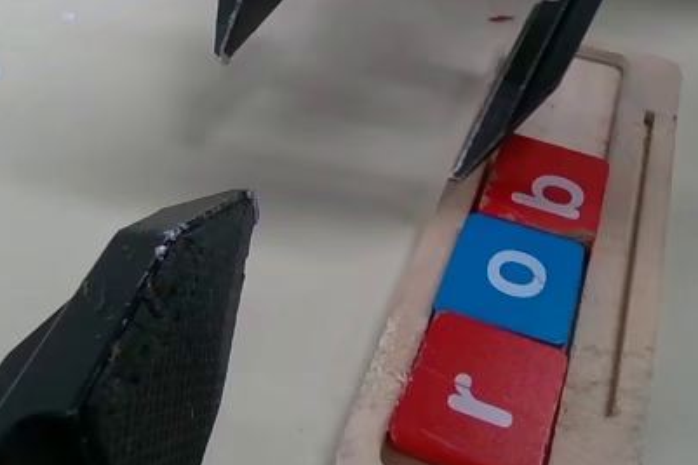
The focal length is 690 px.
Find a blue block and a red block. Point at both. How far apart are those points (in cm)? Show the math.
Blue block: at (510, 277), depth ≈ 16.5 cm
Red block: at (476, 408), depth ≈ 14.1 cm
Difference across the image ≈ 2.5 cm
Depth difference = 16.5 - 14.1 = 2.4 cm
Distance = √(difference across the image² + depth difference²) = √(2.5² + 2.4²) = 3.5 cm
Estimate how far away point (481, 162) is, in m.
0.187
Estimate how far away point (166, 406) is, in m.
0.072
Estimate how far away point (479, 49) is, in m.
0.243
